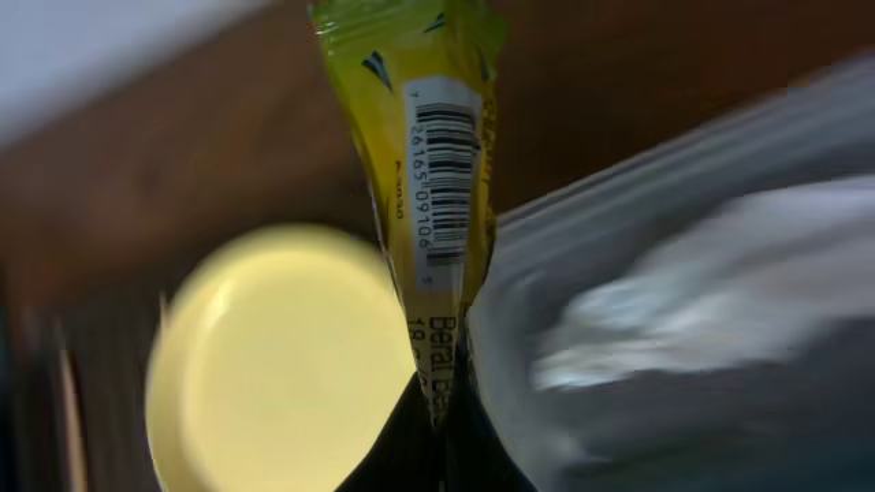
The TCP must translate sideways to align with the yellow plate at pixel <274, 369>, by 3.9 in to the left.
The sideways and vertical offset from the gripper's axis to the green-yellow snack wrapper at pixel <425, 163> is 0.1 in to the left and 2.0 in up.
